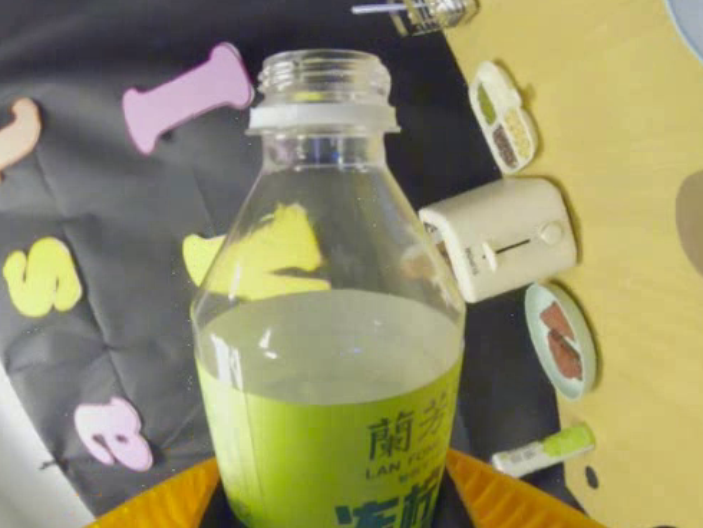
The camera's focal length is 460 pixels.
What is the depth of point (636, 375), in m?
0.510
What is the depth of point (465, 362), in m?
0.843
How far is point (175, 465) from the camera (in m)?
1.036
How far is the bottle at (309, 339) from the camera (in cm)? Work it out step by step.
Actual span ≈ 5.7 cm
Opposite edges: (194, 332), (460, 350)
Apparent span = √((460 − 194)² + (350 − 332)²) = 267 px
Depth = focal length × actual span ÷ apparent span = 460 × 5.7 ÷ 267 = 9.8 cm
